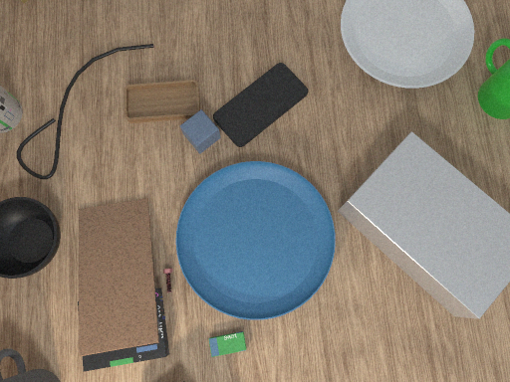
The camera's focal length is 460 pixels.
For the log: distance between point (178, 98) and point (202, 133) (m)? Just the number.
0.095

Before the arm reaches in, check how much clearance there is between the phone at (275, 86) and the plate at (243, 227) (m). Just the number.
0.036

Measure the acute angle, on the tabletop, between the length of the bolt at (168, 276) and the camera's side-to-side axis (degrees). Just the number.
84

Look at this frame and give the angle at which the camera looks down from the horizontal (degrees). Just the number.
77

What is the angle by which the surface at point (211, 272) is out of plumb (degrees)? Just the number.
90

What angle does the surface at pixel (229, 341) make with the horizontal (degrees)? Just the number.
0

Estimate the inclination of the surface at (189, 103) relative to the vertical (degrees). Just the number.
90

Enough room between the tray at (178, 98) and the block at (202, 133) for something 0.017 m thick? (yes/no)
No.

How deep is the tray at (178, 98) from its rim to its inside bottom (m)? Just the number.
0.012

